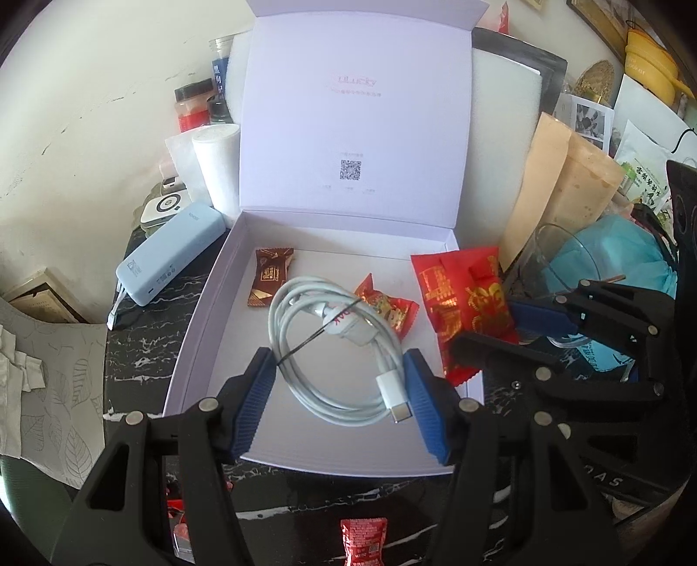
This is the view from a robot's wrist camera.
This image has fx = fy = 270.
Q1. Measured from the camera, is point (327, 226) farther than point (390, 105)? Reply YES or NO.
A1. YES

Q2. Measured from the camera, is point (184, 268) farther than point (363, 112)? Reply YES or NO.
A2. YES

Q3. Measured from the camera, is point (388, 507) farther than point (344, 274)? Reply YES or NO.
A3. NO

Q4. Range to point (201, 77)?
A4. 11.1 inches

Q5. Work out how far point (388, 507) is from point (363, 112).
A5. 13.4 inches

